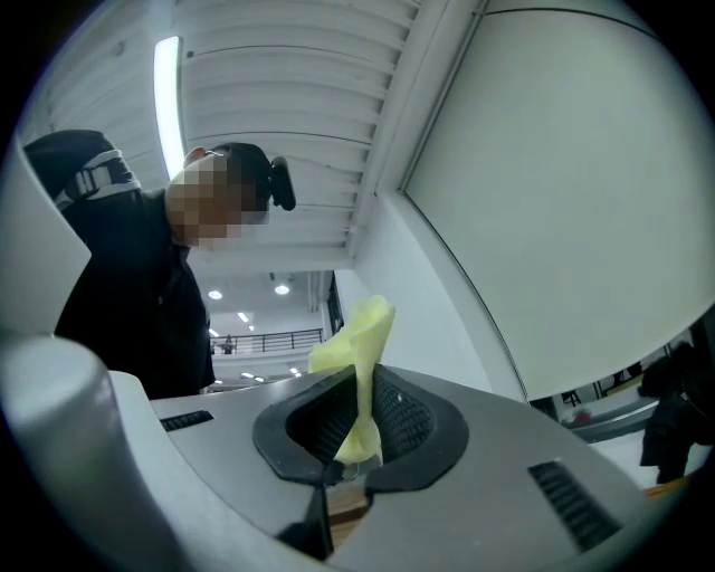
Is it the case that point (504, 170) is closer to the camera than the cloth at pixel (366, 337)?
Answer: nope
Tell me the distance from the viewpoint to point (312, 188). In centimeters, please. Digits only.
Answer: 157.5
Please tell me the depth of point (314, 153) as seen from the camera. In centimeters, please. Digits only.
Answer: 128.9
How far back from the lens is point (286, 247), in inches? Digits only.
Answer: 84.0
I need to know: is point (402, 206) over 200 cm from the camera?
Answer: nope
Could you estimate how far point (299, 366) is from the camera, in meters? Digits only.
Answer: 6.491
